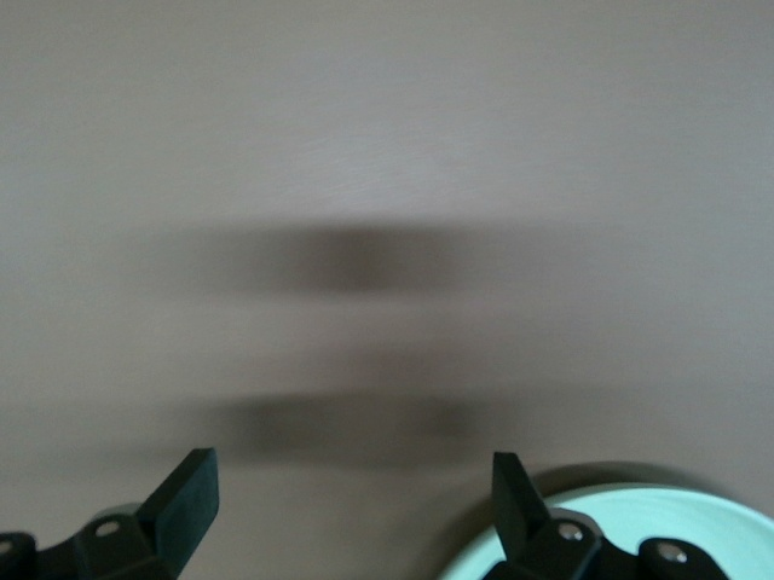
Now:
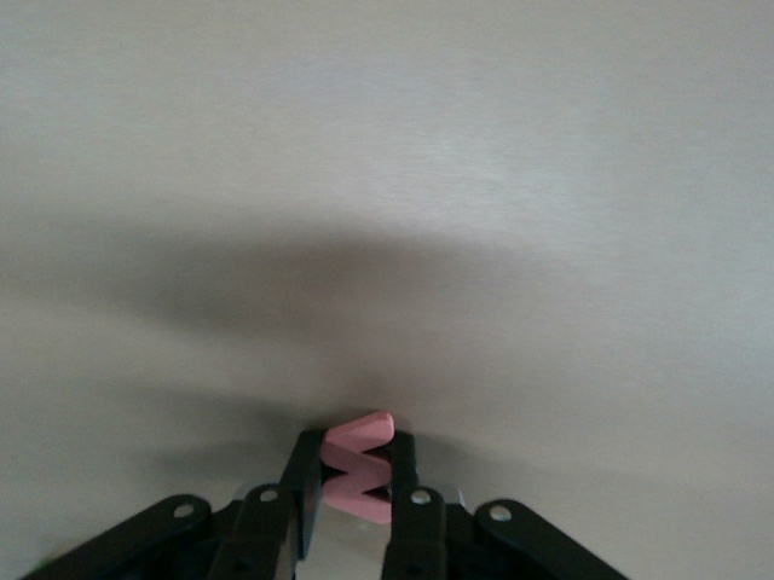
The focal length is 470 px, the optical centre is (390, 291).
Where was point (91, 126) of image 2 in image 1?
out of view
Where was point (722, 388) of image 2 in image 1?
[95, 477]
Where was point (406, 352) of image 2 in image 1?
out of view
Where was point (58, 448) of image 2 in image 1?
out of view
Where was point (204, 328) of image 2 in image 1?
out of view
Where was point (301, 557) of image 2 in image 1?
on the gripper
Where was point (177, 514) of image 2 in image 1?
on the gripper
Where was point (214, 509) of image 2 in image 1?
on the gripper
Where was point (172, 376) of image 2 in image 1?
out of view
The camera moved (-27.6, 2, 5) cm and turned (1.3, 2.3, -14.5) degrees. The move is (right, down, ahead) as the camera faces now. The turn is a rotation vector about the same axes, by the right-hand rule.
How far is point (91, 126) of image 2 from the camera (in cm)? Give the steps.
Match in image 1: out of view, so can't triangulate
Depth by eye: about 14.4 cm
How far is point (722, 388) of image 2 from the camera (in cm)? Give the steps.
Match in image 1: (95, 477)
Lens distortion: small
Corrected for the turn = (95, 477) rotated by (-1.3, -2.3, 14.5) degrees = (25, 409)
Shift in x = 25 - 722 = -697 px
Pixels from centre = 25 - 390 = -365 px
Depth = (focal length * move right - pixels from centre * move ahead) / shift = (470 * (-27.6) - (-365) * 5) / (-697) = (-12972 - (-1825)) / (-697) = -11147 / (-697) = 16.0 cm
